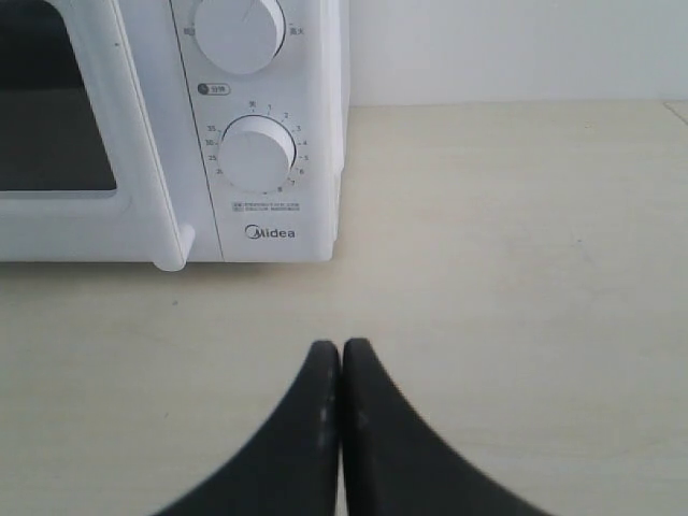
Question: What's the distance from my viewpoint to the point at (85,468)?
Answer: 286mm

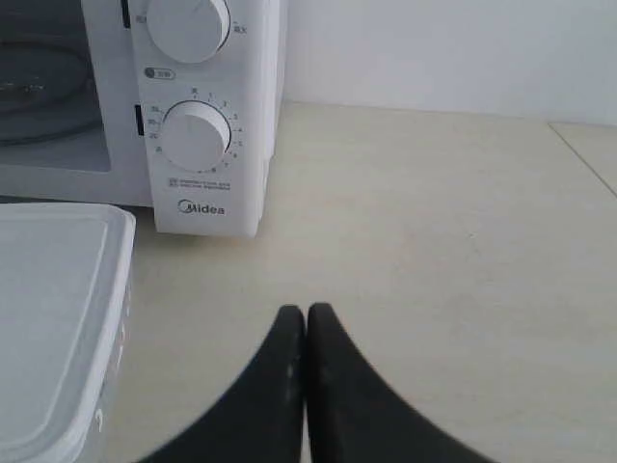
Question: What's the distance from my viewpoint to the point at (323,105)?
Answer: 681mm

